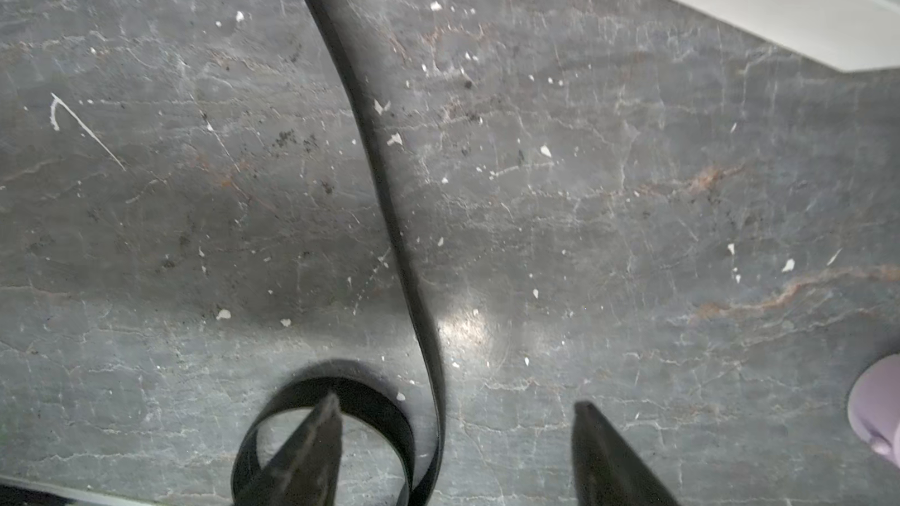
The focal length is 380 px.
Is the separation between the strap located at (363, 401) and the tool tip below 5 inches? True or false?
False

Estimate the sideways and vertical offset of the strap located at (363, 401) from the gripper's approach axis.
Left 3.4 inches / down 7.4 inches

